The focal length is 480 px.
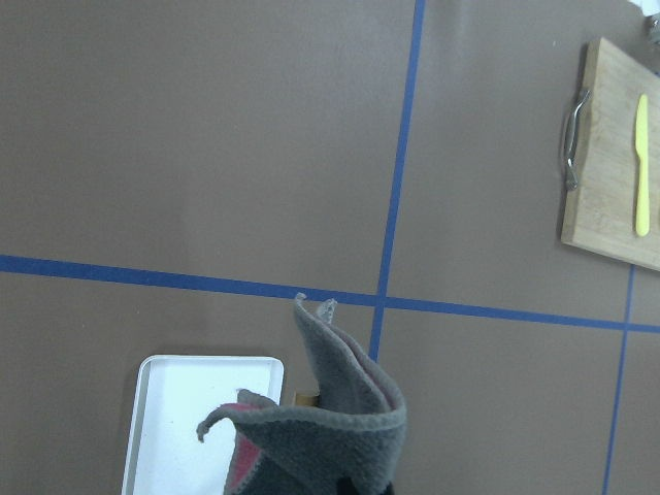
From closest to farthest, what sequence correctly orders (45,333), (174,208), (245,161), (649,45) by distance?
(45,333)
(174,208)
(245,161)
(649,45)

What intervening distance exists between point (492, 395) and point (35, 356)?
41.9 centimetres

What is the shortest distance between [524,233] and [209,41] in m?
0.369

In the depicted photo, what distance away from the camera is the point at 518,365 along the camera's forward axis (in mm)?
523

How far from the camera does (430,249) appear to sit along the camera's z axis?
17.95 inches

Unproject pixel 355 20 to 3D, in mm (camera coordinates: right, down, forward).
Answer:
(21, -194, 405)

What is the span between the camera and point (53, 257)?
302mm

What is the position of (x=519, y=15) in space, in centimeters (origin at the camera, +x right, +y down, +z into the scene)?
(19.9, -24.7, 50.4)

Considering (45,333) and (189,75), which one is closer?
(45,333)

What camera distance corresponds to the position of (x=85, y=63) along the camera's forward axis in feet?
1.007

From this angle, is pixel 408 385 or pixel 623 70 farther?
pixel 623 70

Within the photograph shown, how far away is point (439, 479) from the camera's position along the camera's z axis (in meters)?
0.473

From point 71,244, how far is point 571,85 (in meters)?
0.541

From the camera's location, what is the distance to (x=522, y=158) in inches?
20.27

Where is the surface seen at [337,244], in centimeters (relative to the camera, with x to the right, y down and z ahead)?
(0.6, -0.5, 40.5)

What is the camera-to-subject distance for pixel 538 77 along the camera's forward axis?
523 millimetres

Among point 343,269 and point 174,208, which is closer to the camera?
point 174,208

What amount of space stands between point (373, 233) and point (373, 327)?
8.3 cm

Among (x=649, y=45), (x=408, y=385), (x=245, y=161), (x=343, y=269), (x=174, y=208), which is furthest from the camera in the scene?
(x=649, y=45)

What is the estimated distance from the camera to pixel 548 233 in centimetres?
54.0

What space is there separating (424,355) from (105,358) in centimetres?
27.7

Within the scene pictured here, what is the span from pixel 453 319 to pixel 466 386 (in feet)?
0.238

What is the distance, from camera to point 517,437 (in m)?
0.527
